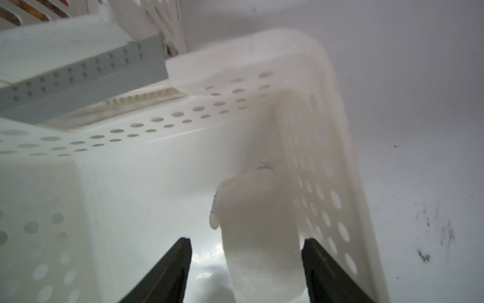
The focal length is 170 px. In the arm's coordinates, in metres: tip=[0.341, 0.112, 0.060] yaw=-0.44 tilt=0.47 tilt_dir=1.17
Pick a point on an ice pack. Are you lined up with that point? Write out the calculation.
Ice pack: at (259, 236)
Where the gripper would land: (245, 241)
Offset right in the image ~ 0.008 m
Offset up in the image ~ 0.003 m
Image right, in the arm's axes = (cos(yaw), sin(yaw)) = (cos(-0.44), sin(-0.44)) = (0.905, -0.426)
Image up, in the arm's axes = (-sin(yaw), cos(yaw)) = (0.426, 0.905)
Move = offset right * image right + offset up * image up = 0.008 * (0.905, -0.426) + 0.003 * (0.426, 0.905) = (0.009, -0.001) m
Goal = tip + move = (0.341, 0.112) + (0.009, -0.001) = (0.350, 0.111) m
Distance to move = sqrt(0.009**2 + (-0.001)**2) = 0.009 m
Lined up (within 0.02 m)? 0.009 < 0.02, so yes
